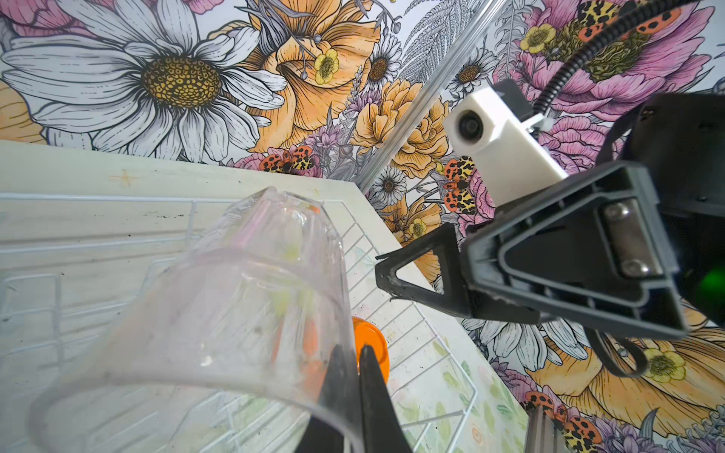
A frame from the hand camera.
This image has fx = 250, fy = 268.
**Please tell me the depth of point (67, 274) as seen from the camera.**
~0.262 m.

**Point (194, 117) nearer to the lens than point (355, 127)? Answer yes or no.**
Yes.

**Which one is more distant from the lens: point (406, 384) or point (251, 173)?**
Point (251, 173).

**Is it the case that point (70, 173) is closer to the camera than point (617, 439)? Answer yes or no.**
Yes.

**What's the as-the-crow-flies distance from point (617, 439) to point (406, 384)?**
~0.503 m.

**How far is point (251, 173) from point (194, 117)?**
~0.144 m.

